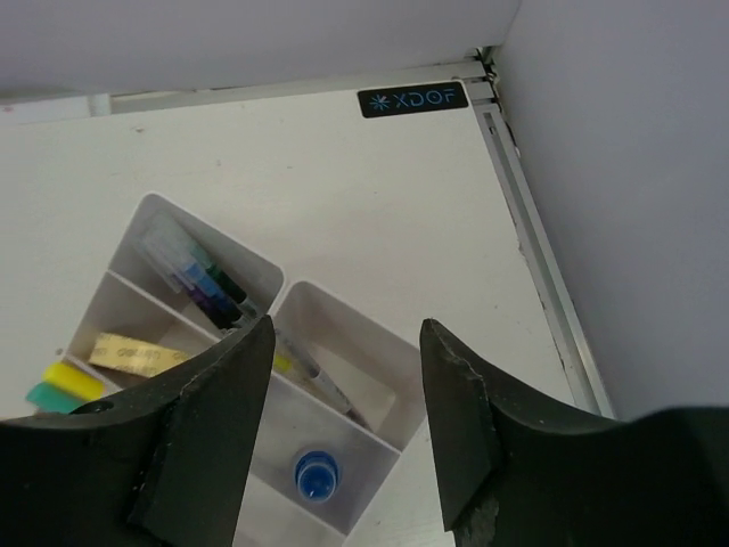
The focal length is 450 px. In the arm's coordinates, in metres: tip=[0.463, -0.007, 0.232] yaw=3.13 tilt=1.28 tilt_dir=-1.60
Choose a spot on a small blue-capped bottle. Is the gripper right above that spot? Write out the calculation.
Small blue-capped bottle: pixel (317, 475)
Spot straight below the gripper: (341, 393)
Error right in the picture ≈ -0.011 m
Error up in the picture ≈ -0.047 m
Picture right, in the arm's axes = (cos(yaw), sin(yaw)) = (cos(3.13), sin(3.13)) = (-1.000, 0.012)
Picture up, in the arm's axes = (-sin(yaw), cos(yaw)) = (-0.012, -1.000)
Move = error right × picture right + error up × picture up = -0.011 × (-1.000, 0.012) + (-0.047) × (-0.012, -1.000) = (0.012, 0.047) m
New position = tip + move = (0.463, -0.007) + (0.012, 0.047) = (0.475, 0.040) m
Distance to move = √(0.012² + 0.047²) = 0.049 m
Lined up (within 0.02 m)? 0.049 ≥ 0.02, so no
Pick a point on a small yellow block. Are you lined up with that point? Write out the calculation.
Small yellow block: pixel (62, 375)
Spot straight below the gripper: (341, 393)
Error right in the picture ≈ -0.156 m
Error up in the picture ≈ 0.001 m
Picture right, in the arm's axes = (cos(yaw), sin(yaw)) = (cos(3.13), sin(3.13)) = (-1.000, 0.012)
Picture up, in the arm's axes = (-sin(yaw), cos(yaw)) = (-0.012, -1.000)
Move = error right × picture right + error up × picture up = -0.156 × (-1.000, 0.012) + 0.001 × (-0.012, -1.000) = (0.156, -0.003) m
New position = tip + move = (0.463, -0.007) + (0.156, -0.003) = (0.619, -0.010) m
Distance to move = √(0.156² + (-0.003)²) = 0.156 m
Lined up (within 0.02 m)? 0.156 ≥ 0.02, so no
